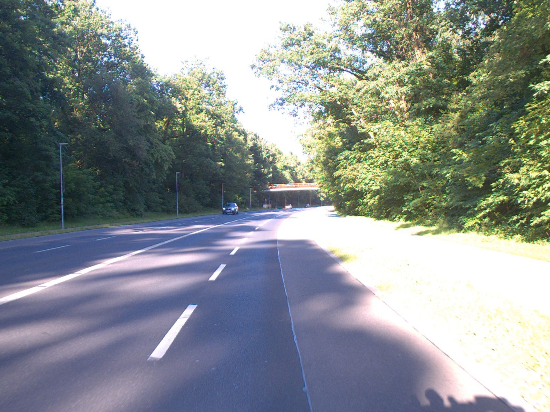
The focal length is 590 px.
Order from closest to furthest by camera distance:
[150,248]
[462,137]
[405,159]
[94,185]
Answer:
[150,248] → [462,137] → [405,159] → [94,185]

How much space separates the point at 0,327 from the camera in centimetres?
734

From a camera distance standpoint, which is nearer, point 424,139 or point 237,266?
point 237,266

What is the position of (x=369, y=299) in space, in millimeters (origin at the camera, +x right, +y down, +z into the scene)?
(1608, 1519, 10013)

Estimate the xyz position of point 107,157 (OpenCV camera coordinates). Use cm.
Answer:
(-1731, -475, 6062)

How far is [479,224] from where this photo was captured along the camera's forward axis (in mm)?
26304

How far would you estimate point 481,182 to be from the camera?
82.4ft

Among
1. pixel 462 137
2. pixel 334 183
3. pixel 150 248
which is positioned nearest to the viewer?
pixel 150 248

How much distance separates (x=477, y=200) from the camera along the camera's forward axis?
24.2 meters

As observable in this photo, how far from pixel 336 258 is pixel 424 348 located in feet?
36.2

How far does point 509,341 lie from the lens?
6.60 m

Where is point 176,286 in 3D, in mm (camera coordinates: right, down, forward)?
(-1846, 1445, 11037)

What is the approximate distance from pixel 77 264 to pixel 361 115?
3879cm

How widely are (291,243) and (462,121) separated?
13.8 m

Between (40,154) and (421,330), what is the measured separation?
115ft

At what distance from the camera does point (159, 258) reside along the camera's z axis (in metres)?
16.5

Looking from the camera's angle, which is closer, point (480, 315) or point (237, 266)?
point (480, 315)

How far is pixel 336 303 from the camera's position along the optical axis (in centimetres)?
949

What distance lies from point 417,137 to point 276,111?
1462cm

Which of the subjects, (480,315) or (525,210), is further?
(525,210)

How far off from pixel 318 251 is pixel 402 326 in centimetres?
1201

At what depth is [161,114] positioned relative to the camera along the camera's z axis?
65.5 meters

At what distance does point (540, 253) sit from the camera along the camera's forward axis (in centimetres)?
1609
